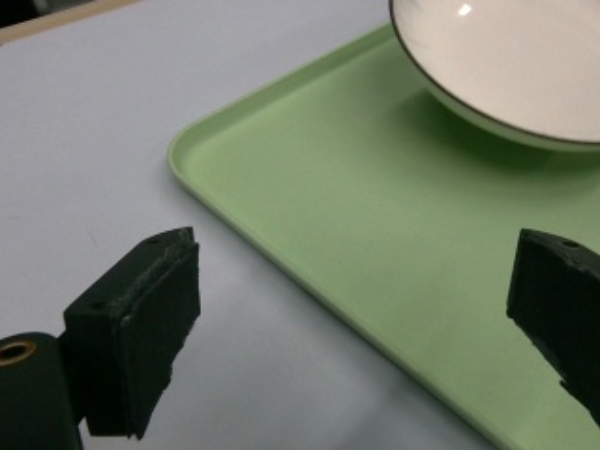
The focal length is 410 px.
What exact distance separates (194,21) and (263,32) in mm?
69

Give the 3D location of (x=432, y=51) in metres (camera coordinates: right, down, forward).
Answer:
(0.089, -0.117, 0.270)

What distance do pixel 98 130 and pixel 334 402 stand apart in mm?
231

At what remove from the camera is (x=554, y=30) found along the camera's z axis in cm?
27.8

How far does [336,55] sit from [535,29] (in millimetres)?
142

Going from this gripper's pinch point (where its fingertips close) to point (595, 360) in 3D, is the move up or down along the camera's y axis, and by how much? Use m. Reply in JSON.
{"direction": "down", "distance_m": 0.018}

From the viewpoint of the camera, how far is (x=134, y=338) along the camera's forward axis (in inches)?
2.64

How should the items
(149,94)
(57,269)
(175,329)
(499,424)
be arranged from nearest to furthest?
1. (175,329)
2. (499,424)
3. (57,269)
4. (149,94)

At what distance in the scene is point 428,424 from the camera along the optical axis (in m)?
0.155

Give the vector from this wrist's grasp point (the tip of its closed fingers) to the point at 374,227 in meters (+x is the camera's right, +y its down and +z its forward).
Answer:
(0.025, -0.006, 0.103)

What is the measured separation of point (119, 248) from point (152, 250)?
0.474 feet

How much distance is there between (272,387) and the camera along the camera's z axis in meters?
0.166

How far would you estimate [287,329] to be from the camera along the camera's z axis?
182mm

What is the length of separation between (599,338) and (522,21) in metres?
0.284

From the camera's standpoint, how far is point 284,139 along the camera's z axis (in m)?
0.263

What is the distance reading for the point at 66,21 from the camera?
0.381 metres

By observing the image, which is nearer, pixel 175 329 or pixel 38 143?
pixel 175 329

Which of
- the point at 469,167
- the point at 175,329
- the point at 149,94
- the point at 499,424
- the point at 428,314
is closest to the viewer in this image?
the point at 175,329

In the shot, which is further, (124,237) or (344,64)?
(344,64)

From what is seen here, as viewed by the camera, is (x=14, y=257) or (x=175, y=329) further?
(x=14, y=257)

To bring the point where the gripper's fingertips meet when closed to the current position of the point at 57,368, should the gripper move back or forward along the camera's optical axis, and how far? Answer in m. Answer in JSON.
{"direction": "back", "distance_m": 0.053}

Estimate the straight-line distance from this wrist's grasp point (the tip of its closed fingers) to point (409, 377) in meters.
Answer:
0.083

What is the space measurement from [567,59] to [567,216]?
12.8 centimetres

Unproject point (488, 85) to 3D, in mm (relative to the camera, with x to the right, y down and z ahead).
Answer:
(126, -93, 265)

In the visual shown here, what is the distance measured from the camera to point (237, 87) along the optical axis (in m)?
0.307

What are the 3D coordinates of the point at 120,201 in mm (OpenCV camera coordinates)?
(-101, -13, 234)

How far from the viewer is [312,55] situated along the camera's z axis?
0.334 metres
